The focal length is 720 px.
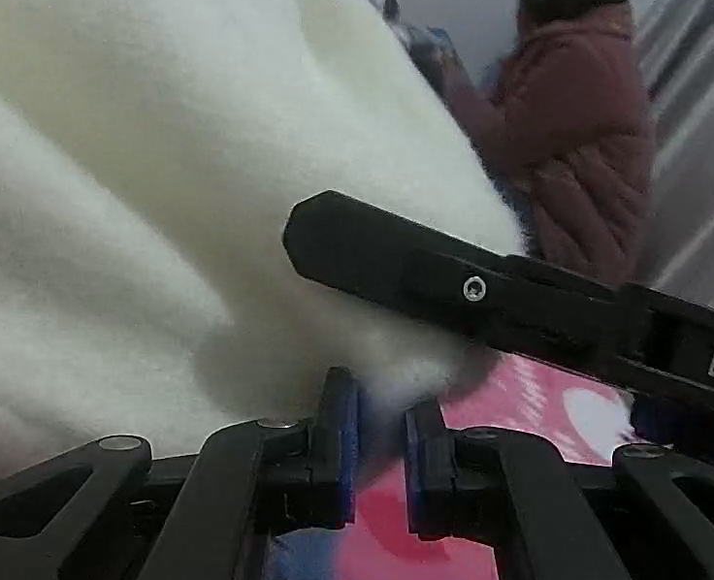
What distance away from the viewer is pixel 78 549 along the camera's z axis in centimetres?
7.5

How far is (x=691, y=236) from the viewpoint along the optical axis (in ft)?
5.359

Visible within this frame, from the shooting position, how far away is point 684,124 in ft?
5.598

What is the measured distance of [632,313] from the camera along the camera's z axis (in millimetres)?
169

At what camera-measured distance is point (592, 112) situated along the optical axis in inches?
52.77

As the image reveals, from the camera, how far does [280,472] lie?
103mm

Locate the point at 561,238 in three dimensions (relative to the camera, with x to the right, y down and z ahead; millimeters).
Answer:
(412, -101, 1452)

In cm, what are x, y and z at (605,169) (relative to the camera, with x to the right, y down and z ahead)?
(48.5, -23.0, 137.2)

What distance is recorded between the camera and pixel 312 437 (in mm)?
111

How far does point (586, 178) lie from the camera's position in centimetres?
139.8

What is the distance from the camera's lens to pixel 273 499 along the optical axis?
0.329 feet

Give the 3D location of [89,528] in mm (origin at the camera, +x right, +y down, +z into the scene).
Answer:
(-31, 28, 79)
